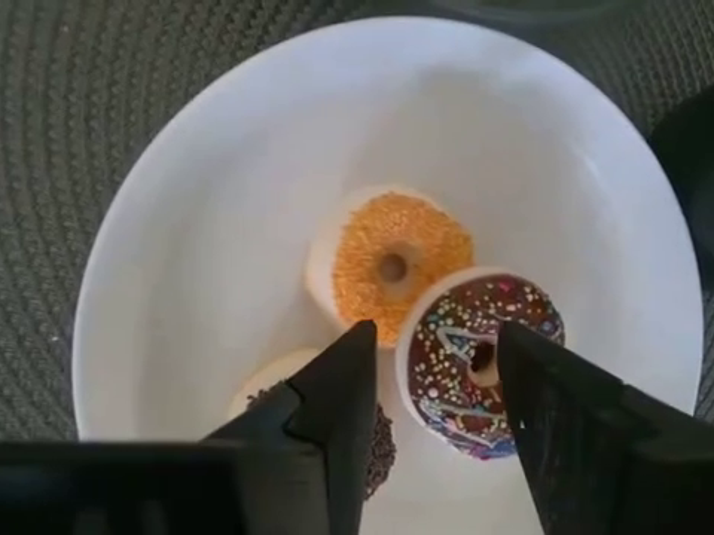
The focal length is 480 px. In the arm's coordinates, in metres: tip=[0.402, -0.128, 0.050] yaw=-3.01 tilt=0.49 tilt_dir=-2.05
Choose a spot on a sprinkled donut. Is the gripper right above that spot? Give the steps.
Sprinkled donut: at (448, 373)
Going straight down, the gripper lands at: (411, 341)
Gap right in the picture ≈ 0.009 m
Gap up in the picture ≈ -0.008 m
Picture right, in the arm's axes = (cos(yaw), sin(yaw)) = (cos(-3.01), sin(-3.01)) = (-0.991, -0.131)
Picture up, in the arm's axes = (-sin(yaw), cos(yaw)) = (0.131, -0.991)
Move = gap right * picture right + gap up * picture up = 0.009 * (-0.991, -0.131) + (-0.008) * (0.131, -0.991) = (-0.010, 0.007) m
New position = tip + move = (0.402, -0.128) + (-0.010, 0.007) = (0.392, -0.121) m
Length of the move = sqrt((-0.010)^2 + 0.007^2) = 0.012 m
Lined up (within 0.02 m)? 0.012 < 0.02, so yes
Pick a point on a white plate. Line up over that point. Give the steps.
White plate: at (421, 103)
Going straight down, the gripper lands at: (411, 341)
Gap right in the picture ≈ 0.015 m
Gap up in the picture ≈ 0.074 m
Picture right, in the arm's axes = (cos(yaw), sin(yaw)) = (cos(-3.01), sin(-3.01)) = (-0.991, -0.131)
Picture up, in the arm's axes = (-sin(yaw), cos(yaw)) = (0.131, -0.991)
Move = gap right * picture right + gap up * picture up = 0.015 * (-0.991, -0.131) + 0.074 * (0.131, -0.991) = (-0.005, -0.075) m
New position = tip + move = (0.402, -0.128) + (-0.005, -0.075) = (0.397, -0.203) m
Length of the move = sqrt((-0.005)^2 + (-0.075)^2) = 0.075 m
Lined up before the move (within 0.02 m)? 0.075 >= 0.02, so no
